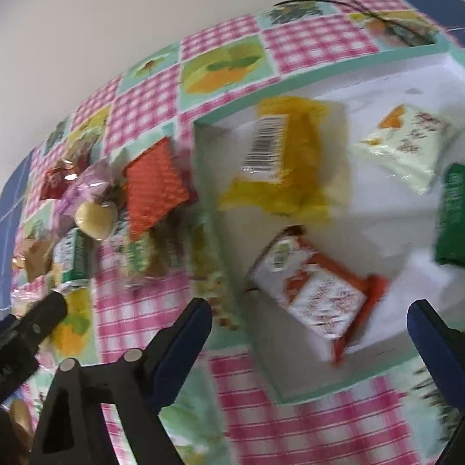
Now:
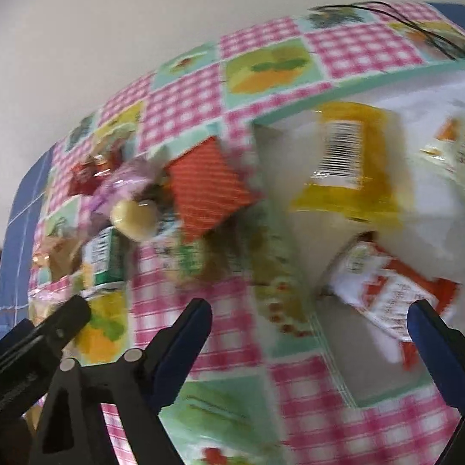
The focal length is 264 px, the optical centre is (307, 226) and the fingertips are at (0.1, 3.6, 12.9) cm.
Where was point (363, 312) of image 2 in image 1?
[287, 307]
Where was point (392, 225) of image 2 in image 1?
[322, 219]
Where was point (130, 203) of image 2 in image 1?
[92, 205]
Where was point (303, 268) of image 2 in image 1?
[231, 263]
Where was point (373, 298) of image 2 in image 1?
[296, 293]
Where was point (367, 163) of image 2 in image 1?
[289, 156]
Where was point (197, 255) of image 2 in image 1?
[143, 252]
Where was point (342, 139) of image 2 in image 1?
[266, 134]
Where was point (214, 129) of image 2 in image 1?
[168, 130]
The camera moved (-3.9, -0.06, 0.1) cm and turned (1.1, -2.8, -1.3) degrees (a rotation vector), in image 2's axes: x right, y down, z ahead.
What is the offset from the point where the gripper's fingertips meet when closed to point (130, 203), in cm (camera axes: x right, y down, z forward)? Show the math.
In image 1: (92, 205)
Lens distortion: too large to triangulate
Depth by eye ≈ 20.1 cm
Right of the camera ≈ -16.1 cm
Down from the camera ≈ -2.1 cm
From the fingertips = (right, down, depth) − fingertips = (-16.1, -2.1, 20.1) − (0.1, 3.6, 12.9) = (-16.2, -5.7, 7.2) cm
Between the fingers? no
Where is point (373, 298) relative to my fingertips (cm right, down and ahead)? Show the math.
In image 1: (296, 293)
Lens distortion: small
With the camera's turn undone = (296, 293) rotated by (-1.1, 2.8, 1.3) degrees = (307, 298)
Disparity in x = 307 − 373 = -66 px
Pixels from centre = 307 − 307 = 0 px
Depth = (focal length × move right − pixels from centre × move ahead) / disparity = (264 × (-3.9) − 0 × 0.1) / (-66) = (-1029.6 − 0) / (-66) = -1029.6 / (-66) = 15.6 cm
Right of the camera ≈ 4.1 cm
Down from the camera ≈ 4.5 cm
From the fingertips = (right, down, depth) − fingertips = (4.1, 4.5, 15.6) − (0.1, 3.6, 12.9) = (4.0, 0.9, 2.7) cm
Between the fingers? no
